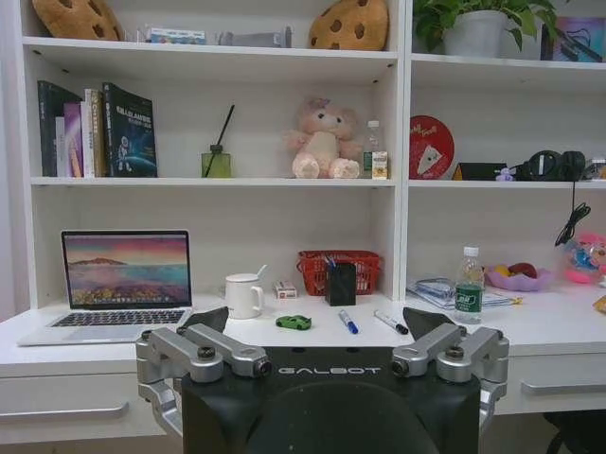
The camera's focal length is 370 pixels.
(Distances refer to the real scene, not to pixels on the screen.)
**Let me check the distance from point (461, 196) to point (486, 43).**
approximately 19 inches

**Give the depth of point (486, 43) relative to the camera.**
approximately 41 inches

**please estimate depth for point (37, 152)**
approximately 38 inches

